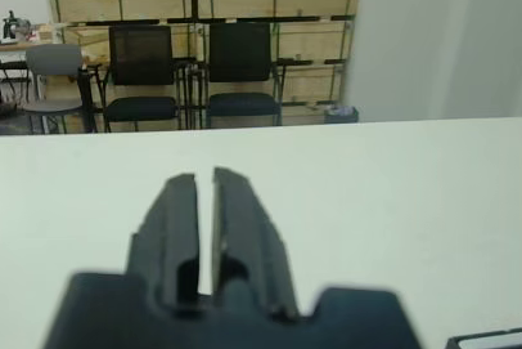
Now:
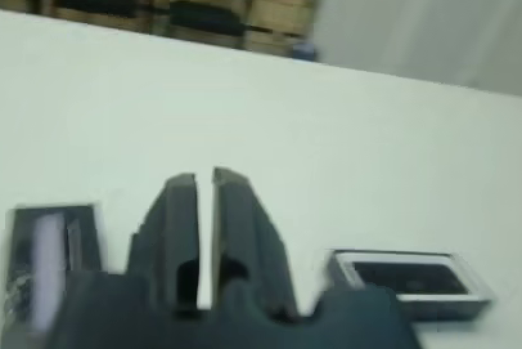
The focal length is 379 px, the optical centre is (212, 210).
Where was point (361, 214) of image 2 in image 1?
[465, 281]
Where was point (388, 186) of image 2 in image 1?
[487, 241]
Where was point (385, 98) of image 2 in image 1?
[448, 144]
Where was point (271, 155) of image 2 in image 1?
[339, 227]
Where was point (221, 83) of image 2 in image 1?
[269, 161]
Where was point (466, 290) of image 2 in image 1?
out of view
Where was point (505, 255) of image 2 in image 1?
out of view
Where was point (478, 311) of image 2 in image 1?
out of view
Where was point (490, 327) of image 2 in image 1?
out of view
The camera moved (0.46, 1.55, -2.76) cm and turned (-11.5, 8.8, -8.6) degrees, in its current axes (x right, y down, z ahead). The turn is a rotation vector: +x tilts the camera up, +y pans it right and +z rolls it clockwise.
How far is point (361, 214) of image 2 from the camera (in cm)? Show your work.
Same point in image 1: (465, 281)
Lens distortion: small
With the camera's turn undone = (465, 281) rotated by (11.5, -8.8, 8.6) degrees = (377, 231)
Parallax in y = 231 - 214 = 17 px
Pixels from centre = 231 - 210 = 21 px
Depth = (focal length · move down - pixels from centre · move ahead) / parallax = (379 · 1.55 - 21 · (-2.76)) / 17 = (587.45 - (-57.96)) / 17 = 645.41 / 17 = 38.0 cm
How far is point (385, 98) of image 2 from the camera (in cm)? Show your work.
Same point in image 1: (448, 144)
Lens distortion: small
With the camera's turn undone = (448, 144) rotated by (11.5, -8.8, 8.6) degrees = (394, 102)
Parallax in x = 394 - 385 = 9 px, too small to triangulate
Estimated depth ≈ 63.4 cm
